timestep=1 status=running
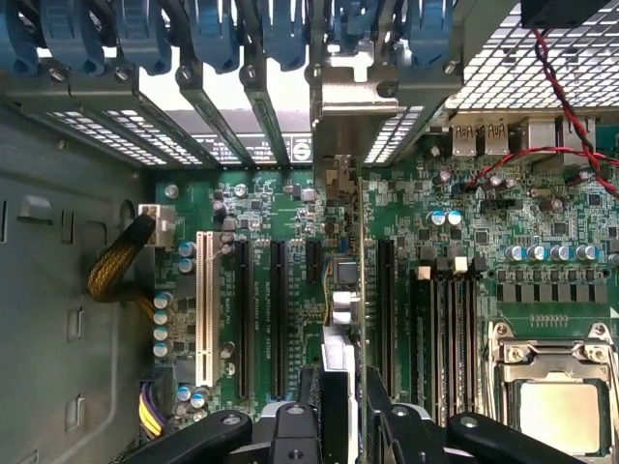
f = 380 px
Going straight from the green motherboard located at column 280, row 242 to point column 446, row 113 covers 11 cm.
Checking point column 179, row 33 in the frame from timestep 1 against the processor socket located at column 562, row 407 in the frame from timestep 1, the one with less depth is point column 179, row 33 in the frame from timestep 1.
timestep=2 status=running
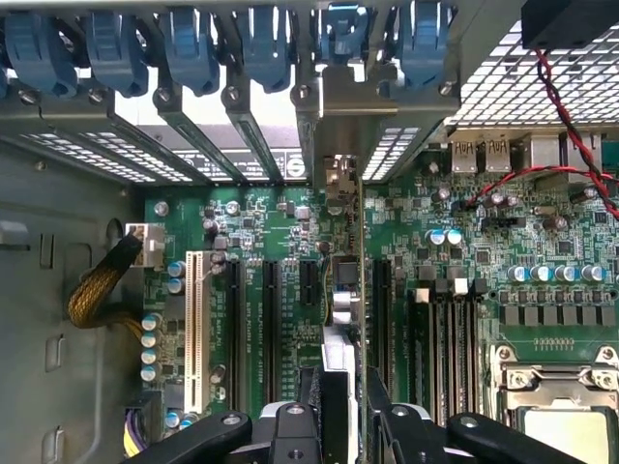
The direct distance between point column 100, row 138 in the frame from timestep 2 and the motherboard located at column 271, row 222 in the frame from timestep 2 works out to 11 cm.
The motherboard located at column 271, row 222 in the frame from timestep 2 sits 22 cm from the camera.
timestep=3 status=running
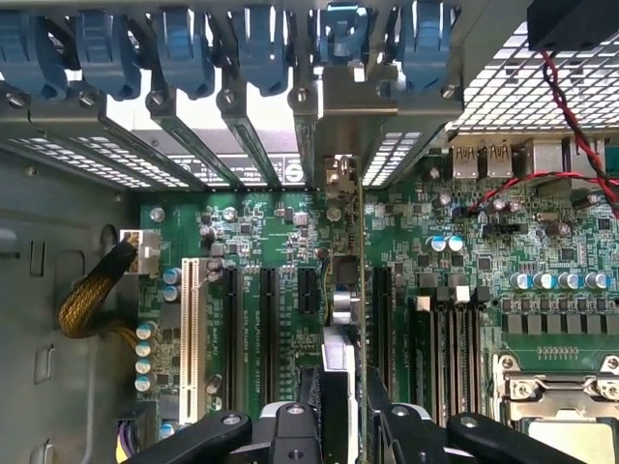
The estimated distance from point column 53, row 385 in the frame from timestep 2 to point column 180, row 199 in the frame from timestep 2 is 11 cm.
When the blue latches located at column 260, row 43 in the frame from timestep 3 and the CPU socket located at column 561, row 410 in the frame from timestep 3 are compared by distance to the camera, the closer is the blue latches.
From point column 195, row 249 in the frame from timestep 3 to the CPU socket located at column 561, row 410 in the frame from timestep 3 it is 22 cm.
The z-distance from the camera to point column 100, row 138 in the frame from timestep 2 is 13 cm.
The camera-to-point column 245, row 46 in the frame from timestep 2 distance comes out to 10 cm.
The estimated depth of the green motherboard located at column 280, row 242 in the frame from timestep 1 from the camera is 22 cm.
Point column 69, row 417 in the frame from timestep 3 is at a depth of 17 cm.
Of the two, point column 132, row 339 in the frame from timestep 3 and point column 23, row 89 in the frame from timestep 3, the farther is point column 132, row 339 in the frame from timestep 3.
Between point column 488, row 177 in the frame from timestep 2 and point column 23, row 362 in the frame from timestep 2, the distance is 24 cm.
